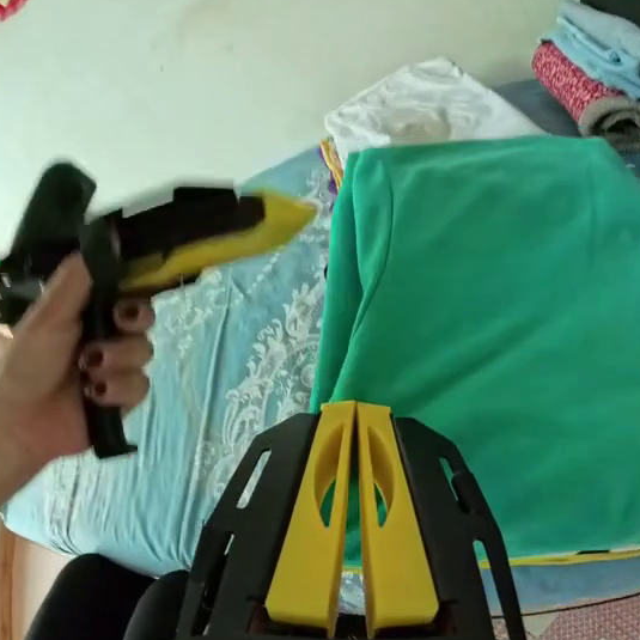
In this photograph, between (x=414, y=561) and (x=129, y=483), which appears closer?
(x=414, y=561)

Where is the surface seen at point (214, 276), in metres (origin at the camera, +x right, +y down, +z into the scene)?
(-0.244, -0.107, 0.779)

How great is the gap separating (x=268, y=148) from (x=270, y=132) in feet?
0.181

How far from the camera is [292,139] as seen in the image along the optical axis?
3.156 ft

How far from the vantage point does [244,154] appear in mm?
1000

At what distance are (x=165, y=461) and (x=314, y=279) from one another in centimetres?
39.5

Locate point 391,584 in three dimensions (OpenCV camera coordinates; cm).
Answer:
(1.4, 5.1, 5.1)

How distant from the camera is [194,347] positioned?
0.648m

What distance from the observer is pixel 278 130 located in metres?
0.941

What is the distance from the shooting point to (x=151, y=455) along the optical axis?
0.531 metres

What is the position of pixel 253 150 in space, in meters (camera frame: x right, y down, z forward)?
(-0.207, -0.526, 0.988)

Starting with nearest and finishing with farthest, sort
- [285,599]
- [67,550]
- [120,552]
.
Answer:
[285,599], [120,552], [67,550]

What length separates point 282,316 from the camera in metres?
0.558

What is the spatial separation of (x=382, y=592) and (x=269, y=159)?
3.680 ft

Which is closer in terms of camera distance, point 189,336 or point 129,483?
point 129,483

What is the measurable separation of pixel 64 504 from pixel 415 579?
948 millimetres

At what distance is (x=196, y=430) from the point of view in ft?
1.658

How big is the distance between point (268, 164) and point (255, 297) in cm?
59.1

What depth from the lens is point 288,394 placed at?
1.473ft

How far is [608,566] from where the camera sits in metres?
0.157

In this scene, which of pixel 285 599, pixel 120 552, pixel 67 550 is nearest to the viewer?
pixel 285 599

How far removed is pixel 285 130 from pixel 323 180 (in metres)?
0.285

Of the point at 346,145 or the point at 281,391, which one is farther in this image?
the point at 346,145
